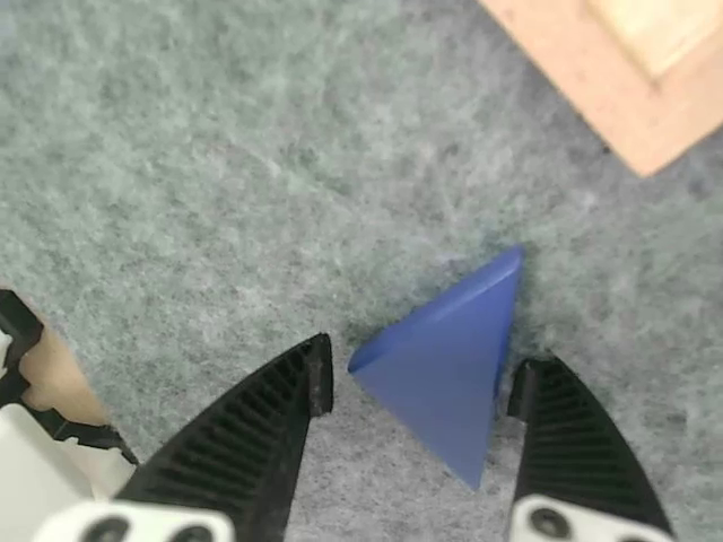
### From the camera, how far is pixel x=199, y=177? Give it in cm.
10.8 cm

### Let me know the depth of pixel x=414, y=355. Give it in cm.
11.2 cm

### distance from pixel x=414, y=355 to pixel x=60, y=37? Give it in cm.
9.5 cm

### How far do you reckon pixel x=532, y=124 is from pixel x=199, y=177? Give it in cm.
6.8 cm

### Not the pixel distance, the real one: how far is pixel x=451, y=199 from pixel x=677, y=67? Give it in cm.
4.3 cm

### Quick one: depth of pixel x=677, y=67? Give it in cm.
8.0 cm

